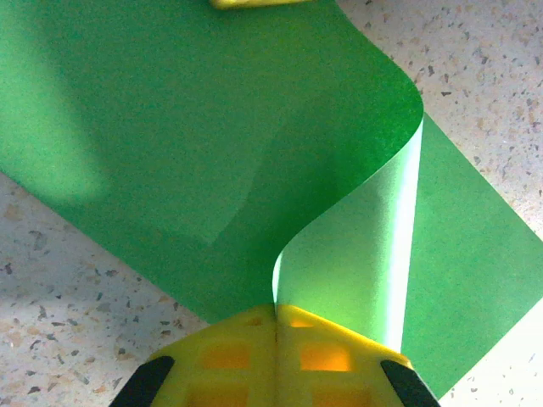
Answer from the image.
What's the 3D distance point (379, 107) to point (252, 131)? Spell it out. Four centimetres.
What's the 3D distance point (425, 106) to point (49, 252)? Spell it out. Twelve centimetres.
What's the 3D distance point (200, 254) to point (473, 38)? Spell it out. Twelve centimetres.
Could you estimate how far point (473, 38) is from the camera? Spell it out. Twelve centimetres.
Range to point (379, 107)? Spell it out. Ten centimetres.
In terms of distance from the camera, does point (316, 349) exceed point (200, 254)? Answer yes or no. No.
What is the distance between the camera and point (425, 106)? Spell it out. Eleven centimetres.
